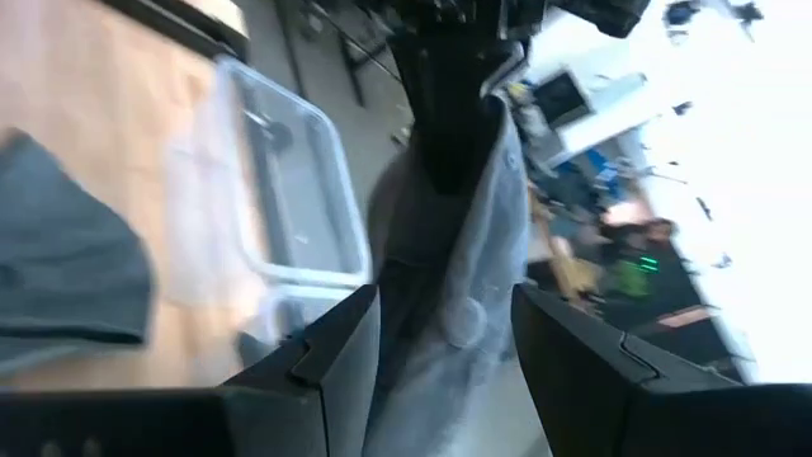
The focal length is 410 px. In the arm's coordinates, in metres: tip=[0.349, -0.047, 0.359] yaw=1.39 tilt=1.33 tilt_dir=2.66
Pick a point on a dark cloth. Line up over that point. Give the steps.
Dark cloth: at (74, 267)
Where the gripper would land: below the image
Gap right in the image ≈ -0.058 m
Gap up in the image ≈ 0.168 m
Image right, in the arm's axes = (cos(yaw), sin(yaw)) = (cos(1.39), sin(1.39)) = (0.180, 0.984)
Image up, in the arm's axes = (-sin(yaw), cos(yaw)) = (-0.984, 0.180)
Move = gap right × image right + gap up × image up = -0.058 × (0.180, 0.984) + 0.168 × (-0.984, 0.180) = (-0.176, -0.027) m
Target = tip + move = (0.349, -0.047) + (-0.176, -0.027) = (0.173, -0.074) m
Distance to move = √((-0.176)² + (-0.027)²) = 0.178 m
Lined up to begin with (within 0.02 m)? 0.178 ≥ 0.02, so no
